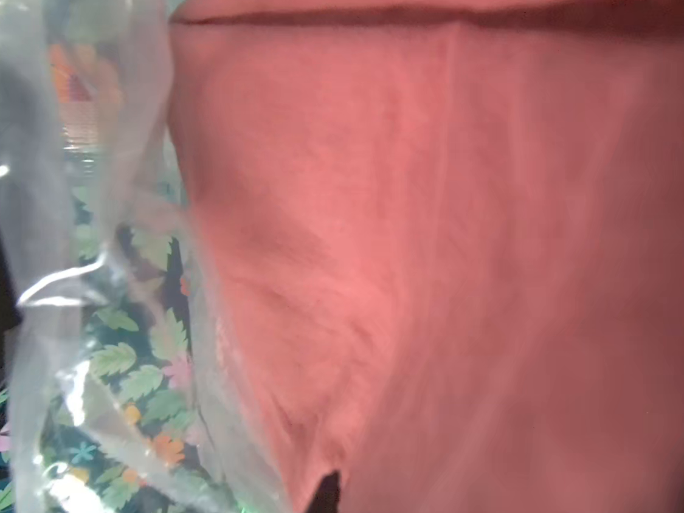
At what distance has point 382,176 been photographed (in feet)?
0.248

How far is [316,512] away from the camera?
8.2 centimetres

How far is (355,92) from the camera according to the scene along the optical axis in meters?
0.073

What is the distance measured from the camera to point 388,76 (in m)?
0.069

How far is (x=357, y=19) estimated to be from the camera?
7.0 cm

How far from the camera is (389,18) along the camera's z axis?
0.220 feet

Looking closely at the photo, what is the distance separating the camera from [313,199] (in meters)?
0.086

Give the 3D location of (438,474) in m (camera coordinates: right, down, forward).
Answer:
(0.019, 0.039, 0.078)

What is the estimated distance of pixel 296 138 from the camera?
0.271ft

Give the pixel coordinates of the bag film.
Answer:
(70, 225)
